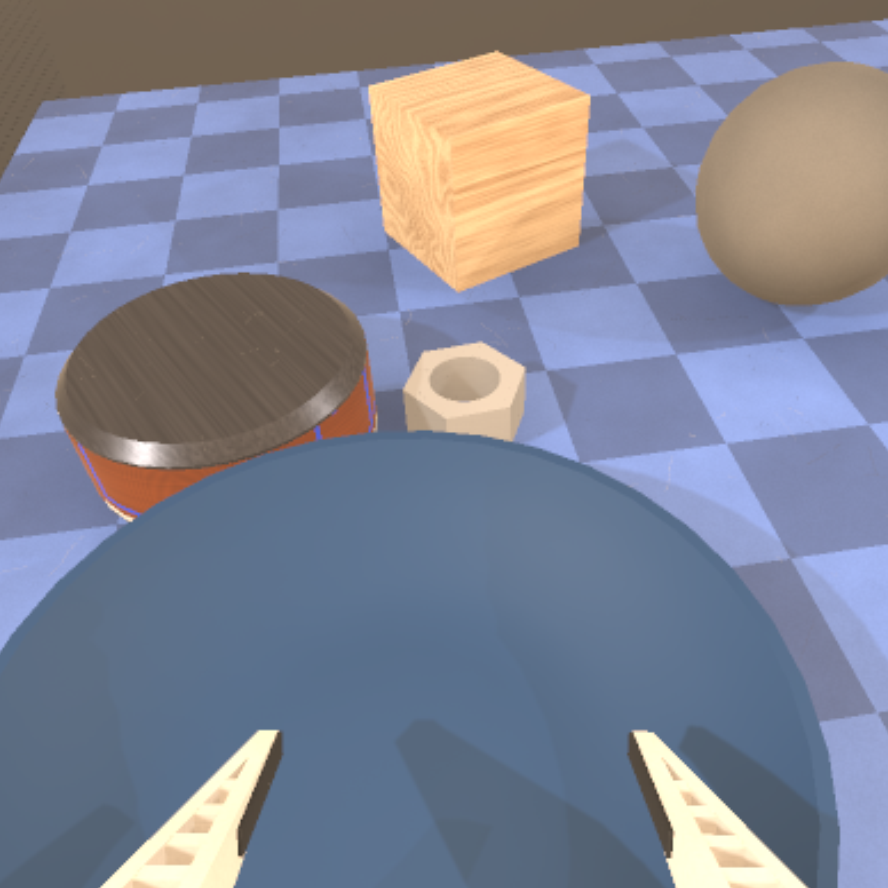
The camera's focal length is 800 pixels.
- To get my fingers lined up with the ball, which way and how far do I move sideways? Roughly is fine. Don't use digits.
- Right: one hundred five millimetres.
- What's the lateral misalignment of the can relative to the jaws? Roughly is fine. Don't use digits.
- Left: sixty-four millimetres.
- Tell me how far the end effector's fingertips are from the nut. Roughly is fine. Don't use digits.
- One hundred thirty millimetres.
- Is the arm lined up on the bowl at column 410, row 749, give or take 30 millimetres? Answer yes or no.
- Yes.
